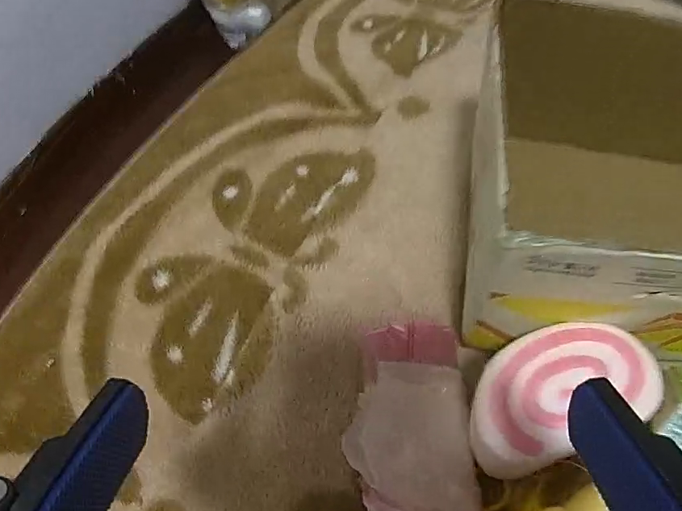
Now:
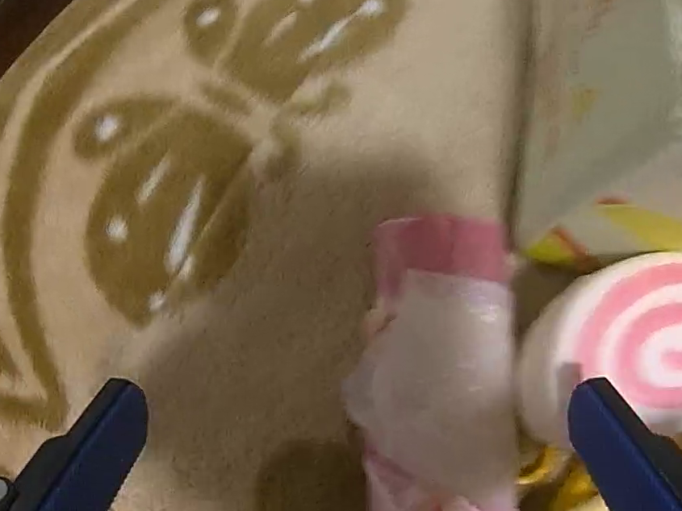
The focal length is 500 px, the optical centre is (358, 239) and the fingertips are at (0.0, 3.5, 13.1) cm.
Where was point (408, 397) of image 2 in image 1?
[388, 446]
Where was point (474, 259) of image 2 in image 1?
[429, 351]
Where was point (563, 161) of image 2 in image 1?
[476, 273]
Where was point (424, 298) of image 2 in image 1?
[394, 379]
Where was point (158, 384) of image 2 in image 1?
[212, 459]
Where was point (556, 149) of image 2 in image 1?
[473, 265]
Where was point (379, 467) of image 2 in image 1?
[373, 499]
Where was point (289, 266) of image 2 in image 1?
[302, 371]
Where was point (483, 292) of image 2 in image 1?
[437, 372]
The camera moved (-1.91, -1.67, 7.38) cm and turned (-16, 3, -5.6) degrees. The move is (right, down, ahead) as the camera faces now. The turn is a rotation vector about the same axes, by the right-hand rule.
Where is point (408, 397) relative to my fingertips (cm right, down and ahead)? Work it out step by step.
Match in image 1: (388, 446)
Lens distortion: too large to triangulate
Depth: about 13.8 cm
Right of the camera = (x - centre x) * depth / focal length = (408 - 358) * 13.8 / 500 = 1.4 cm
Down from the camera = (y - centre y) * depth / focal length = (397 - 239) * 13.8 / 500 = 4.4 cm
From the fingertips = (right, down, depth) - fingertips = (1.4, 4.4, 13.8) - (0.0, 3.5, 13.1) = (1.4, 0.9, 0.7) cm
Would closing now pinch that exact spot? maybe
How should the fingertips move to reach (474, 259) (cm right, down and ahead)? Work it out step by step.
Match in image 1: (429, 351)
Lens distortion: small
Corrected for the turn = (429, 351) rotated by (16, -3, 5.6) degrees = (397, 214)
Disparity in x = 397 - 474 = -77 px
Pixels from centre = 397 - 358 = 39 px
Depth = (focal length * move right - pixels from centre * move ahead) / disparity = (500 * (-1.91) - 39 * 7.38) / (-77) = (-955 - 287.82) / (-77) = -1242.82 / (-77) = 16.1 cm
Right of the camera = (x - centre x) * depth / focal length = (474 - 358) * 16.1 / 500 = 3.7 cm
Down from the camera = (y - centre y) * depth / focal length = (259 - 239) * 16.1 / 500 = 0.6 cm
From the fingertips = (right, down, depth) - fingertips = (3.7, 0.6, 16.1) - (0.0, 3.5, 13.1) = (3.7, -2.9, 3.0) cm
Would closing now pinch that exact spot? no
